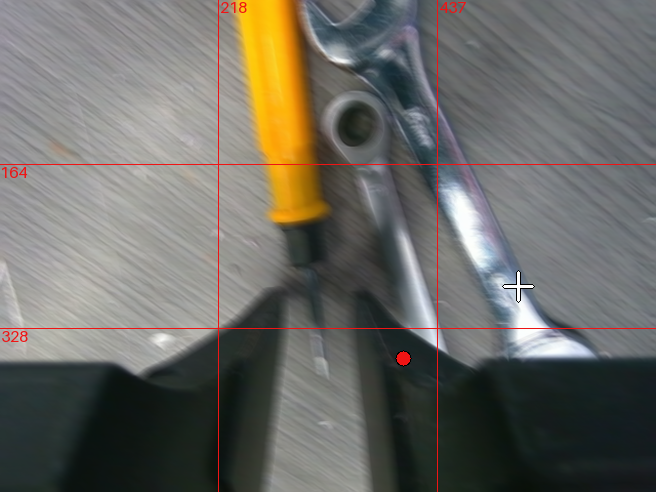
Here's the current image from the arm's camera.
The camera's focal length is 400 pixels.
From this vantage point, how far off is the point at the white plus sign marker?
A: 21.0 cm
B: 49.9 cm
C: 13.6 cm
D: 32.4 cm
C
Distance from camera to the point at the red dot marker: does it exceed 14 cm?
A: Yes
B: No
B
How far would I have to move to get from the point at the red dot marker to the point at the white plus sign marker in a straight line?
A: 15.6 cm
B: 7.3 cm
B
